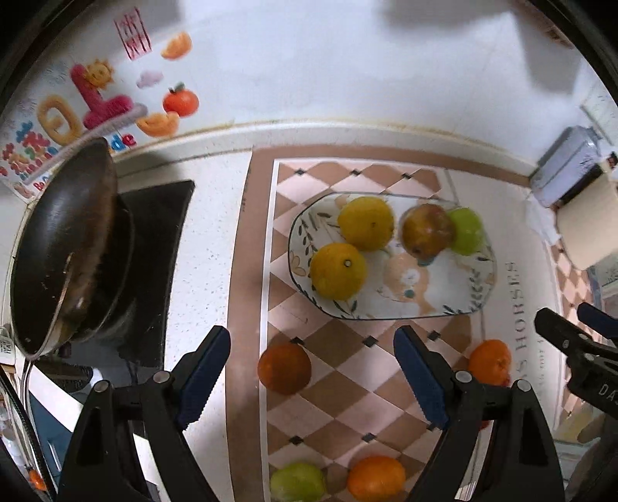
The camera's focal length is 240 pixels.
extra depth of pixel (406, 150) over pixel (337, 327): 3.7in
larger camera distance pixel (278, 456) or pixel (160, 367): pixel (160, 367)
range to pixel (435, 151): 13.9in
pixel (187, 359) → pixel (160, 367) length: 9.3in
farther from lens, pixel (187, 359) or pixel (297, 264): pixel (297, 264)
